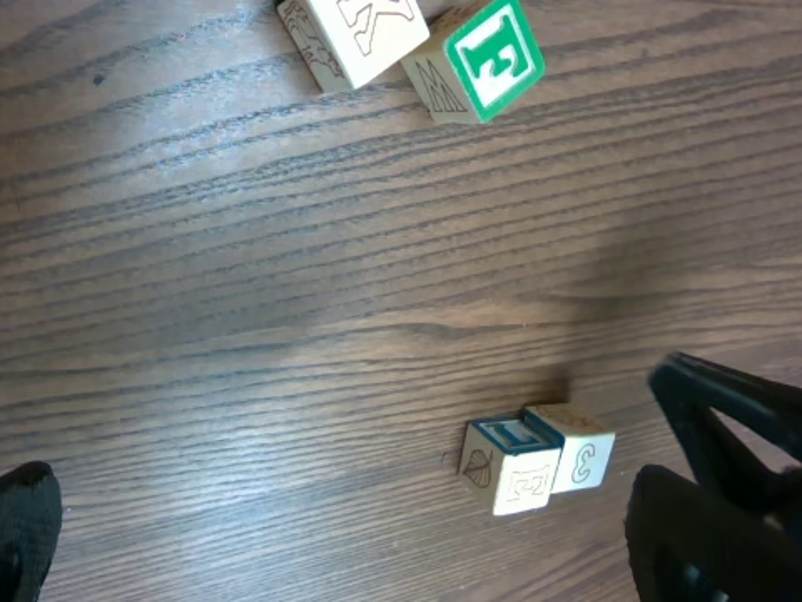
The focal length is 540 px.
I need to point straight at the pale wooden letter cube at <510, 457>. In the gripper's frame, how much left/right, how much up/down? 7.4 centimeters to the right; 8.6 centimeters down
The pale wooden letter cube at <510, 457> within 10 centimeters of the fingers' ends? no
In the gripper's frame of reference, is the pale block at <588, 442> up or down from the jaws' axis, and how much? 9.1 centimeters down
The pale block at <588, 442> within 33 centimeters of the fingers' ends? yes
